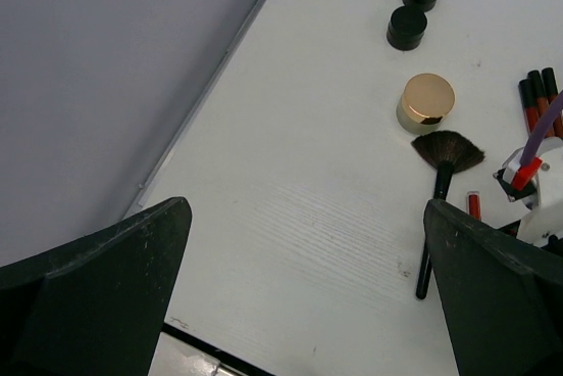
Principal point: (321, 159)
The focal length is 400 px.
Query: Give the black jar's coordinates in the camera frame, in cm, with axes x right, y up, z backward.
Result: 10.1, 15.6, -47.3
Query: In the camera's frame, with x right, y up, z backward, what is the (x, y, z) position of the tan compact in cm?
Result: 11.0, 6.1, -42.4
